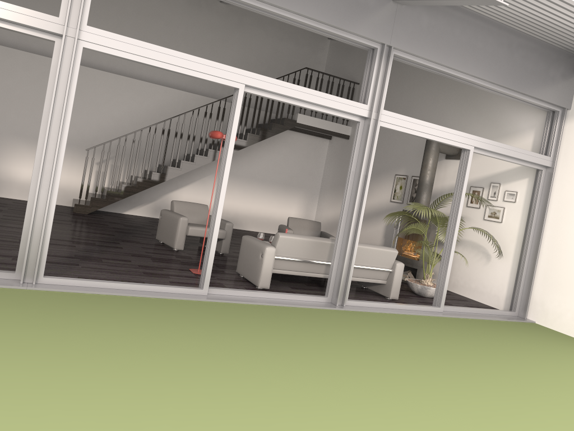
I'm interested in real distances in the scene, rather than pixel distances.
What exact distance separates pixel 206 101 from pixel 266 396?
9.54 meters

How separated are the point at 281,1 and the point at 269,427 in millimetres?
4052

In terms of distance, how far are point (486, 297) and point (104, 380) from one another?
6.58m

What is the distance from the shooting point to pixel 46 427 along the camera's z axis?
226 centimetres

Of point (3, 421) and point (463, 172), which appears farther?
point (463, 172)

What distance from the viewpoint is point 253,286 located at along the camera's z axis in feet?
19.9

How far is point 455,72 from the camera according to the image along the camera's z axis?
6.20 meters

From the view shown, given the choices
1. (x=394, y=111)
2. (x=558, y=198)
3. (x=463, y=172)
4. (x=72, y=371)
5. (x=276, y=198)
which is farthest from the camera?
(x=276, y=198)

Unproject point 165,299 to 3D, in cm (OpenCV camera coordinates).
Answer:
(-117, 99, 476)

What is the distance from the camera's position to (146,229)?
9.36 m

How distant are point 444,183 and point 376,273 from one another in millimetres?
3200

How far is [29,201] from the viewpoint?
4.42m

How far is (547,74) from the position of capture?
6.81m

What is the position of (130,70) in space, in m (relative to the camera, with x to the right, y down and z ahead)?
(-3.74, -3.01, 11.91)

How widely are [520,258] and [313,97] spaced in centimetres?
420

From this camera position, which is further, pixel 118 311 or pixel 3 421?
pixel 118 311

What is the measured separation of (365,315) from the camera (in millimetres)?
5605

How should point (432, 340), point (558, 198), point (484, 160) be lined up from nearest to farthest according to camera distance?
point (432, 340) → point (558, 198) → point (484, 160)

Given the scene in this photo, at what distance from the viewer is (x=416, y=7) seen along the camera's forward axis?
5795mm

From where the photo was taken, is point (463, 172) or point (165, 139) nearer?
point (463, 172)

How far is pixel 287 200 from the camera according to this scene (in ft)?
42.2

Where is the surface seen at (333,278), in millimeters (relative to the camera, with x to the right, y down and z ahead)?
(543, 959, 5831)

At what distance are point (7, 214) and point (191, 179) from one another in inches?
172
